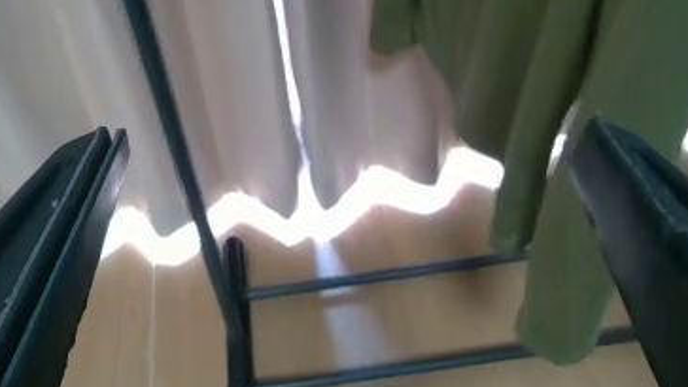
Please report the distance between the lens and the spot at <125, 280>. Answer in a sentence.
It's roughly 39.2 in from the lens.
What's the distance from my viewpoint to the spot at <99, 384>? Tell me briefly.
34.7 in.
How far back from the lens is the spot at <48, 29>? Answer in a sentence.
It's 27.9 in away.
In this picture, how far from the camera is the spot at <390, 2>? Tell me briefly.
Somewhere near 27.6 in.
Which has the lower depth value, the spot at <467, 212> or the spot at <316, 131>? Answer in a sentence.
The spot at <316, 131> is closer to the camera.
